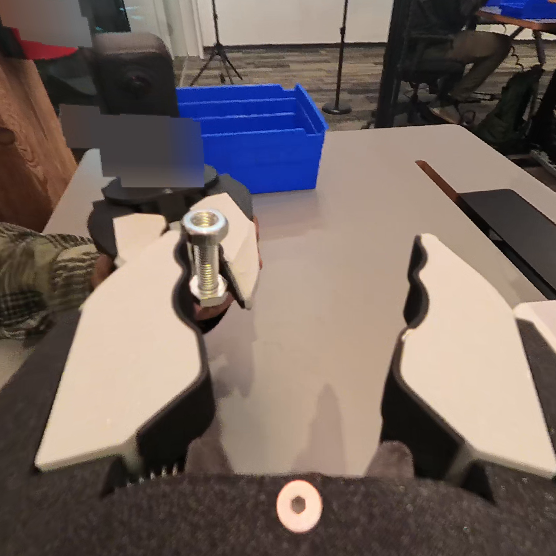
(1) For this image, determine the depth of the spot at pixel x=404, y=131.
Solution: Looks like 719 mm.
(2) Determine whether the spot at pixel x=375, y=67 is positioned at a distance of less than 2700 mm from the camera. Return a boolean.
Solution: False
(3) How far away from the viewer does the spot at pixel x=409, y=440 sit?
Solution: Somewhere near 71 mm.
